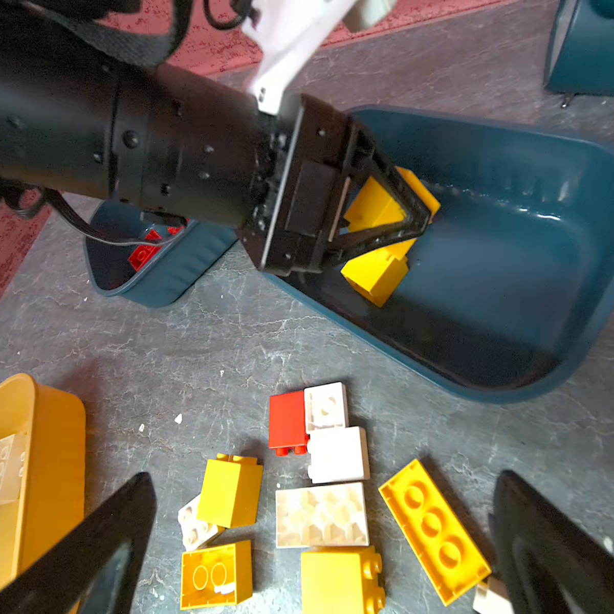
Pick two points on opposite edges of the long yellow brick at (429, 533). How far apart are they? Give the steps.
Physical size ≈ 3.2 cm
Opposite edges: (411, 546), (456, 516)
Size in pixels = sqrt((456 - 411)^2 + (546 - 516)^2) = 54 px
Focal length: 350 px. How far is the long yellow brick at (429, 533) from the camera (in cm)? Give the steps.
Depth = focal length * physical size / size in pixels = 350 * 3.2 / 54 = 20.7 cm
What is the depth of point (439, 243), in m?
0.283
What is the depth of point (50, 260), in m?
0.578
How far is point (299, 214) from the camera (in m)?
0.143
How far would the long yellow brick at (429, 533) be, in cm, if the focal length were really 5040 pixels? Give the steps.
Depth = focal length * physical size / size in pixels = 5040 * 3.2 / 54 = 298.7 cm
